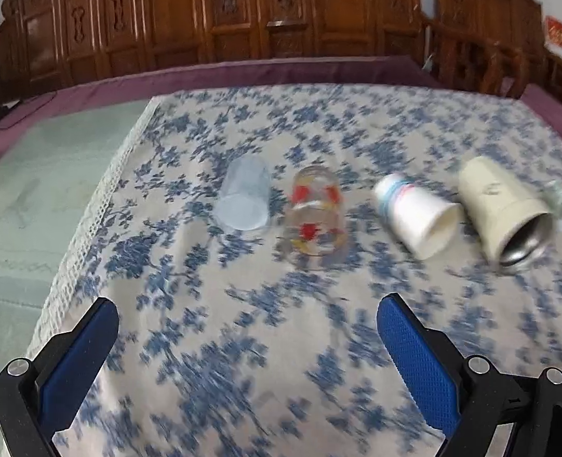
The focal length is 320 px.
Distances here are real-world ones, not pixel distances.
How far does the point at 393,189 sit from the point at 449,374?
0.280 m

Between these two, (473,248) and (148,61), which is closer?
(473,248)

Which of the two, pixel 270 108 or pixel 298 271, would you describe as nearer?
pixel 298 271

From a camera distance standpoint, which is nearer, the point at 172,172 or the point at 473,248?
the point at 473,248

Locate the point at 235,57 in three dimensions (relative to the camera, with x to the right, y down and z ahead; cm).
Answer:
(-17.2, -69.1, 115.3)

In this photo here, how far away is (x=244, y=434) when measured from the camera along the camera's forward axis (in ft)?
0.685

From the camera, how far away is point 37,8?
0.911 m

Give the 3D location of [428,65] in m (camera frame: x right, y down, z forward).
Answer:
(0.607, -0.630, 1.059)

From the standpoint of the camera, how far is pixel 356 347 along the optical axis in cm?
26.2

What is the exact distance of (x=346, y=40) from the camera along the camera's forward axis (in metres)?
1.123

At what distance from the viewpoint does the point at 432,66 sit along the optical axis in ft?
3.392

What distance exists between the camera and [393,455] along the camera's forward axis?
192 millimetres

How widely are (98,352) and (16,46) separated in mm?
1818

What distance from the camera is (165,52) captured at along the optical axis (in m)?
1.123

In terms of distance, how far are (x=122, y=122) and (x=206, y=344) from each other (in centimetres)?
51.2

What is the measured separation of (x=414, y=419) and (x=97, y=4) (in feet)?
5.352

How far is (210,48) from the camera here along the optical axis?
1.128m
